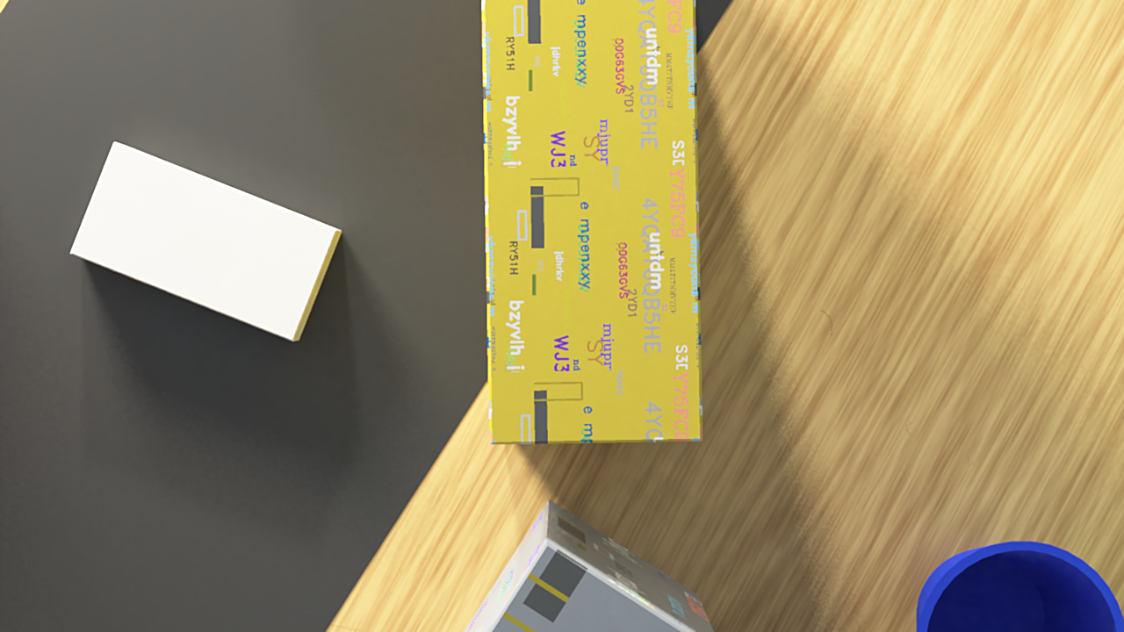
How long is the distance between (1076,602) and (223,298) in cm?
30.1

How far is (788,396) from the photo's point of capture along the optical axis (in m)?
1.314

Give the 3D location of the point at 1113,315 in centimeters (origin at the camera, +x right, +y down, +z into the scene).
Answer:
(19.0, 0.0, 131.4)

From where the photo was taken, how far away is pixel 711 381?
131.4 centimetres

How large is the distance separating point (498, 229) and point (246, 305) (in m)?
0.197

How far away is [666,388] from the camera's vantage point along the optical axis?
1.109m

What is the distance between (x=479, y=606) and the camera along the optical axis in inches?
51.64

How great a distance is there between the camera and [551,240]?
1.108 meters

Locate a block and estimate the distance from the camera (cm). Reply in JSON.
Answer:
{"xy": [205, 242], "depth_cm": 128.3}

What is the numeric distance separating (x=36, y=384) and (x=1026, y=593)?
0.348 metres

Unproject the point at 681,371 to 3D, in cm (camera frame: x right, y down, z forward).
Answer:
(3.5, 1.6, 110.9)

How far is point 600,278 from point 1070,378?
0.265 metres

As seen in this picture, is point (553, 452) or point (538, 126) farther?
point (553, 452)

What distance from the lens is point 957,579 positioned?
51.60 inches

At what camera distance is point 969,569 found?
4.300 feet

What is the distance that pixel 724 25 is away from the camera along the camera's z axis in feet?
4.308

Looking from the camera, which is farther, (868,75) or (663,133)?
(868,75)
